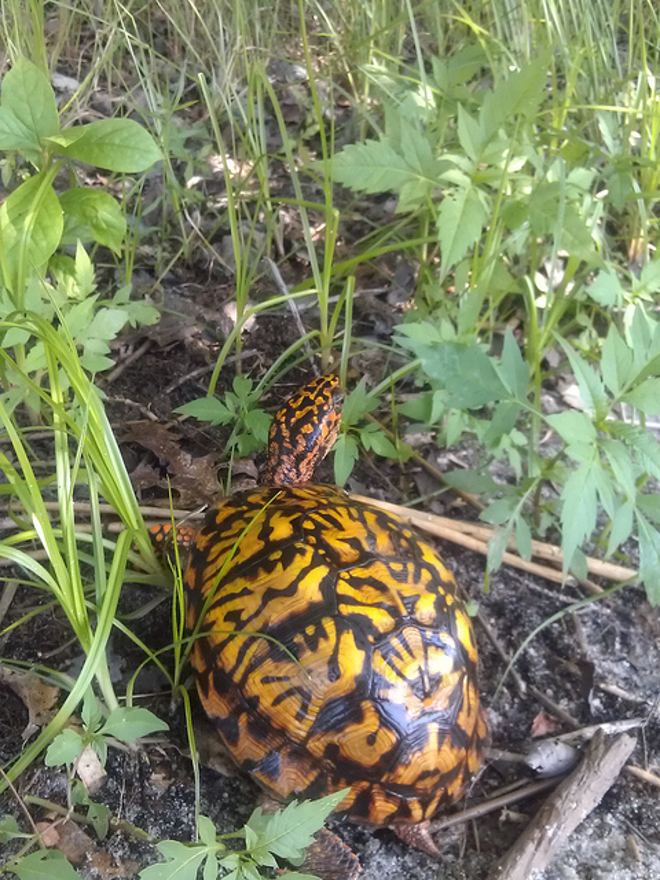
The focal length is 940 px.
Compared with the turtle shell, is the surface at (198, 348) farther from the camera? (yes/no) yes
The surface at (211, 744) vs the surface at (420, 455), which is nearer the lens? the surface at (211, 744)
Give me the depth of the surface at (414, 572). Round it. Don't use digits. thirty-five centimetres
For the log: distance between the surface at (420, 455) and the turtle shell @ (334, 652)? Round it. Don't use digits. fifteen centimetres
